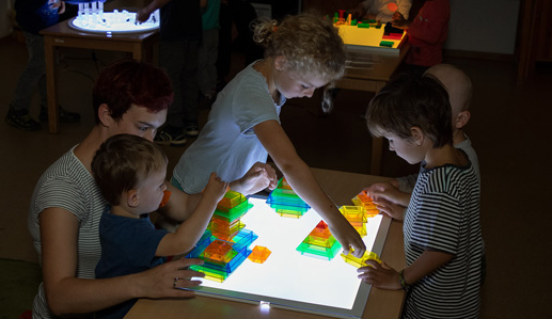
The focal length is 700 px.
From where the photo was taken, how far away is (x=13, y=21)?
7.21 meters

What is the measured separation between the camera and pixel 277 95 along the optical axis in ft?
7.21

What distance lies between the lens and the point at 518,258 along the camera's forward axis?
3.53 meters

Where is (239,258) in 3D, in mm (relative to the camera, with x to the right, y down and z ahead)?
(-92, 252, 1781)

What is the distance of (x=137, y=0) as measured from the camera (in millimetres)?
5749

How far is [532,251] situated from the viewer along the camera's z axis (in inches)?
142

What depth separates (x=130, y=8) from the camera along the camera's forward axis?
533 centimetres

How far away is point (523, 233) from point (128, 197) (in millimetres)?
2771

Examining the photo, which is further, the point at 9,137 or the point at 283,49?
the point at 9,137

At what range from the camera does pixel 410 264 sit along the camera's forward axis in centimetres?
191

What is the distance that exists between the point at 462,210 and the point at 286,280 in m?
0.48

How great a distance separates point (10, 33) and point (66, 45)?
309cm

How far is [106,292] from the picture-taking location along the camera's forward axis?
1608 millimetres

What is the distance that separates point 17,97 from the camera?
4.87 metres

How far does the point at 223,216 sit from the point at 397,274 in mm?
488

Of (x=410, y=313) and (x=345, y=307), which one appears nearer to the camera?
(x=345, y=307)

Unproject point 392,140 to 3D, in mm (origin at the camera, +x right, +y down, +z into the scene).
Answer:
(308, -51, 1869)

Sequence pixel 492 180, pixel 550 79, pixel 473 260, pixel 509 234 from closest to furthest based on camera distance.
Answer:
pixel 473 260, pixel 509 234, pixel 492 180, pixel 550 79

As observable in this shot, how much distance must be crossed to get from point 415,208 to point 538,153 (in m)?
3.39

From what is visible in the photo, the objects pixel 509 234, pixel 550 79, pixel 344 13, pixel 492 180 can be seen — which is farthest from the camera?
pixel 550 79

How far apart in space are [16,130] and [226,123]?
3.17 m

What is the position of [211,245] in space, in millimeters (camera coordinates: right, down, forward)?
(-163, 220, 1783)

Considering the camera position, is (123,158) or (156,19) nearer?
(123,158)
